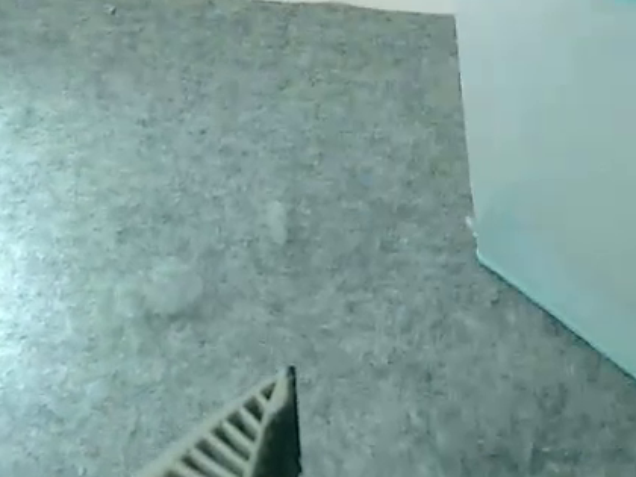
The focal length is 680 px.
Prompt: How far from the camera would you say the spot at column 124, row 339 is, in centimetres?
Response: 32.3

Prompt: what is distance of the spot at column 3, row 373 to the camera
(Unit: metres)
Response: 0.315

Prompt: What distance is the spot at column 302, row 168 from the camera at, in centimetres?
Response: 38.1

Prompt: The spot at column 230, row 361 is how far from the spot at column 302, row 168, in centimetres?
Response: 12.0

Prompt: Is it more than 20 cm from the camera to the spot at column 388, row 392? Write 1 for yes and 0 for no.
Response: 1

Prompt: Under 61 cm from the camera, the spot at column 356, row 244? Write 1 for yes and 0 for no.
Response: 1

